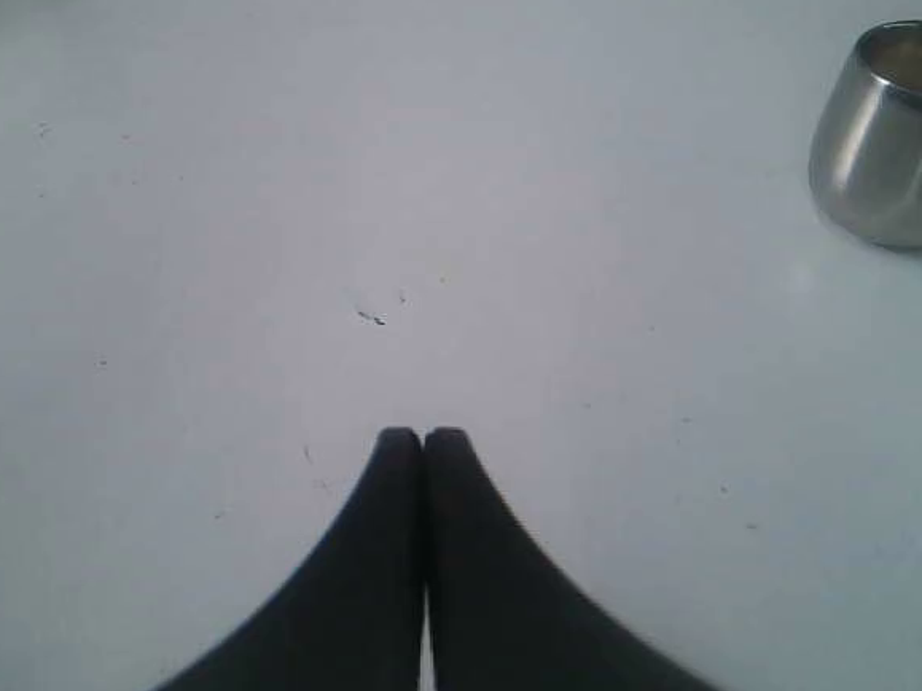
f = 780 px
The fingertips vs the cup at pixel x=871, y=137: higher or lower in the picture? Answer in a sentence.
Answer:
In the picture, the fingertips appear lower than the cup at pixel x=871, y=137.
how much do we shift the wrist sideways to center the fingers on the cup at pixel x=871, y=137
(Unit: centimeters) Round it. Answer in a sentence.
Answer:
The TCP must translate sideways to align with the cup at pixel x=871, y=137, by 18 cm right.
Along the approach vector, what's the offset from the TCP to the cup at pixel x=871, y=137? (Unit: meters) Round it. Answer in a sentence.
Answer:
Depth-wise, along the approach, the cup at pixel x=871, y=137 lies in front of the fingers by 0.21 m.
